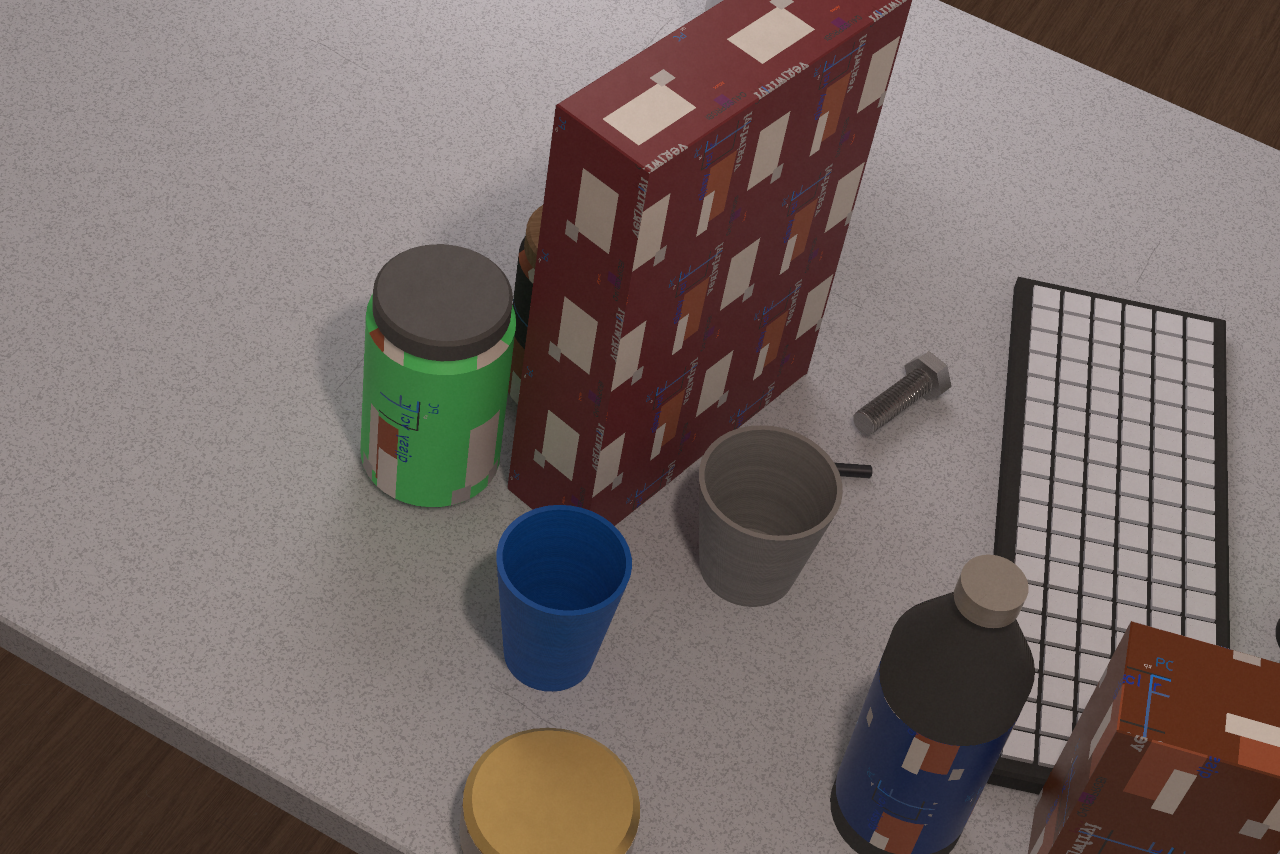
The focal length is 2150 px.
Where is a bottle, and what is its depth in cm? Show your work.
Position in the image: (936, 715)
Edges: (872, 682), (1008, 735)
Apparent size = √((1008 - 872)² + (735 - 682)²) = 146 px
Actual size ≈ 6.6 cm
Depth = focal length × actual size / apparent size = 2150 × 6.6 / 146 = 97.2 cm
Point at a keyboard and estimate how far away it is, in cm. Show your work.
Position in the image: (1107, 494)
Edges: (995, 535), (1228, 541)
Apparent size = √((1228 - 995)² + (541 - 535)²) = 233 px
Actual size ≈ 13.4 cm
Depth = focal length × actual size / apparent size = 2150 × 13.4 / 233 = 123.6 cm
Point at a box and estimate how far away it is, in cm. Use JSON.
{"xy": [692, 241], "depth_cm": 102.5}
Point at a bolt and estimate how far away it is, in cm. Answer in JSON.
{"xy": [905, 392], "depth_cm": 124.0}
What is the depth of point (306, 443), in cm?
118.6
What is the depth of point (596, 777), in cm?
103.4
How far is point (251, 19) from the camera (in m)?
1.402
